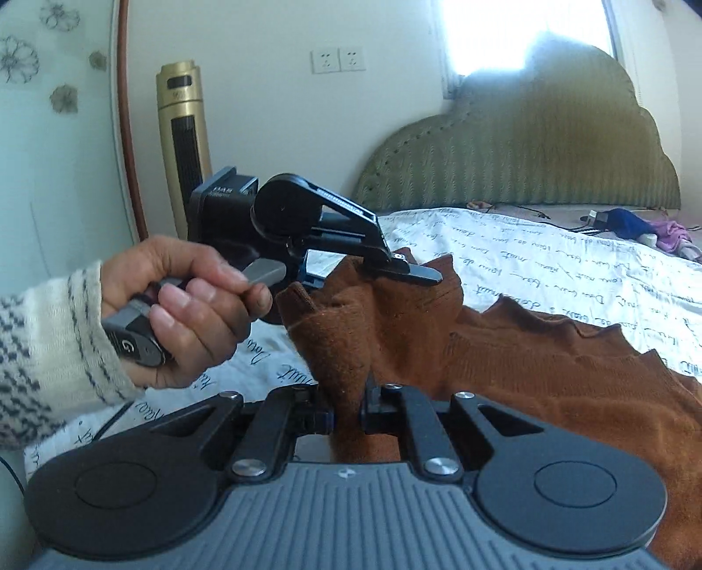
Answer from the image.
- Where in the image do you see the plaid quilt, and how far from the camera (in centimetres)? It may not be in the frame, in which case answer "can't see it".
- can't see it
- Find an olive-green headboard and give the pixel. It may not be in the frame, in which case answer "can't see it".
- <527, 162>
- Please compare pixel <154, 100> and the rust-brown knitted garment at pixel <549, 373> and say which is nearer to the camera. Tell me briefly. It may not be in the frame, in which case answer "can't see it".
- The rust-brown knitted garment at pixel <549, 373> is nearer the lens.
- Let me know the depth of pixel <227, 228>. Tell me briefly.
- Around 21.5 cm.
